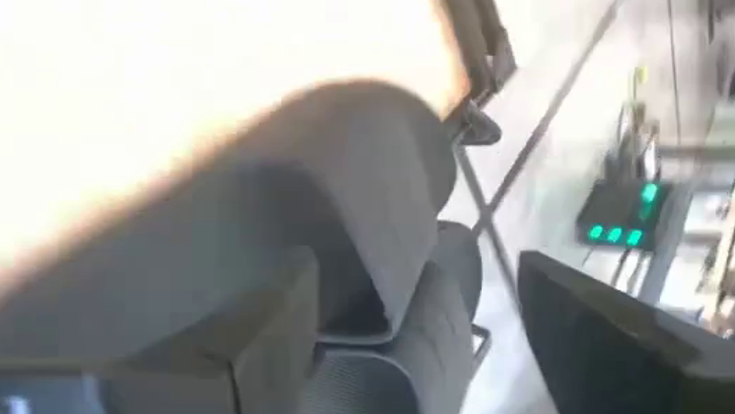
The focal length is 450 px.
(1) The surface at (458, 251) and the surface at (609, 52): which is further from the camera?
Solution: It's the surface at (609, 52).
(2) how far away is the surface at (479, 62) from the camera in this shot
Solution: Estimated at 0.5 m.
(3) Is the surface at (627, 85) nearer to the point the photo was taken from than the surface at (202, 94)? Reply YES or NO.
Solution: NO.
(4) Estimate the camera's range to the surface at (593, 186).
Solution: 3.2 m.
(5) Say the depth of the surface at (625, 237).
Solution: It's roughly 2.9 m from the lens.
